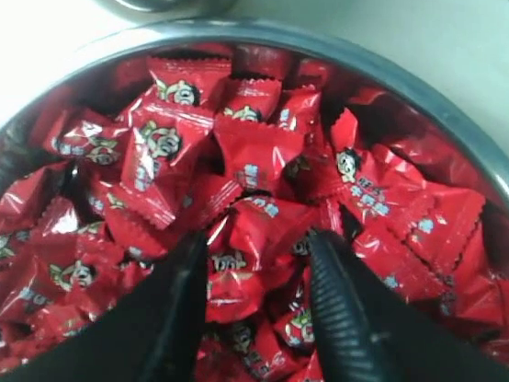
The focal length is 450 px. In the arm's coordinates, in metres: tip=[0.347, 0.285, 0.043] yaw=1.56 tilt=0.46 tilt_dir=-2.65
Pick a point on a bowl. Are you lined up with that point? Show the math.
Bowl: pixel (454, 154)
Spot straight below the gripper: (280, 243)
Offset right in the image ≈ 0.054 m
Offset up in the image ≈ 0.031 m
Image right, in the arm's axes = (cos(yaw), sin(yaw)) = (cos(1.56), sin(1.56)) = (0.011, 1.000)
Image up, in the arm's axes = (-sin(yaw), cos(yaw)) = (-1.000, 0.011)
Move = offset right × image right + offset up × image up = 0.054 × (0.011, 1.000) + 0.031 × (-1.000, 0.011) = (-0.030, 0.054) m
New position = tip + move = (0.347, 0.285) + (-0.030, 0.054) = (0.317, 0.339) m
Length of the move = √((-0.030)² + 0.054²) = 0.062 m
Lined up (within 0.02 m)? 0.062 ≥ 0.02, so no
